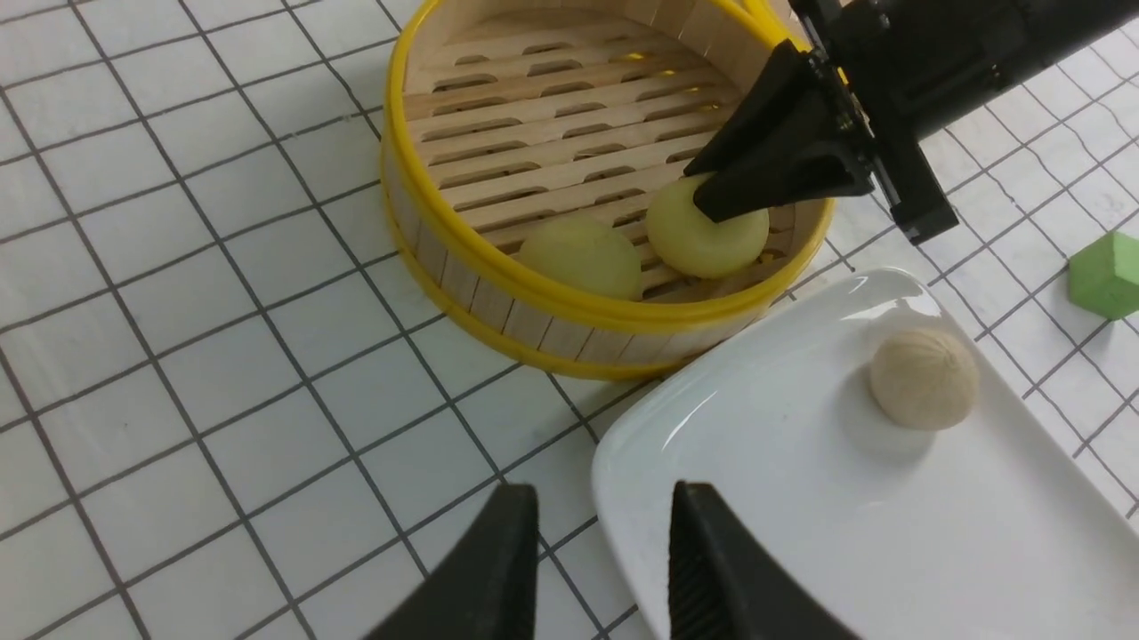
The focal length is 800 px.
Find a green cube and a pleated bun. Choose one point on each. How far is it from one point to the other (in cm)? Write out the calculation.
Green cube: pixel (1105, 274), depth ≈ 46.6 cm
Pleated bun: pixel (924, 380), depth ≈ 38.9 cm
Gap across the image ≈ 14.9 cm
Depth gap = 46.6 - 38.9 = 7.7 cm
Straight-line distance = √(gap across the image² + depth gap²) = √(14.9² + 7.7²) = 16.8 cm
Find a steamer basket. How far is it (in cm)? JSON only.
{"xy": [569, 306], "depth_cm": 32.6}
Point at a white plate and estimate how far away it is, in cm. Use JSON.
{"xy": [800, 534], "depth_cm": 36.8}
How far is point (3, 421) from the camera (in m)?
0.315
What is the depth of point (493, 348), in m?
0.377
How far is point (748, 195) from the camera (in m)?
0.337
